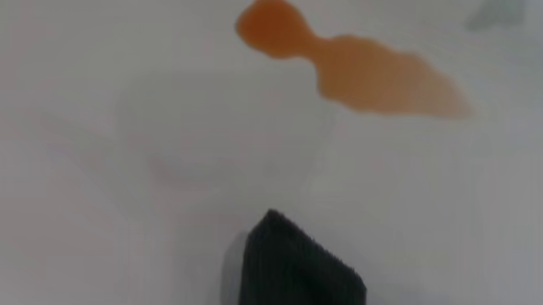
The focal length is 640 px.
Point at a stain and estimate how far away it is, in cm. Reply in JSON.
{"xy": [370, 78], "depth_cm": 33.4}
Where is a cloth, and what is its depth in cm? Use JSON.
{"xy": [295, 283], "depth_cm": 22.4}
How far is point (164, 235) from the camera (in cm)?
25.6
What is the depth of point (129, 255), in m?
0.248
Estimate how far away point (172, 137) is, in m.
0.288
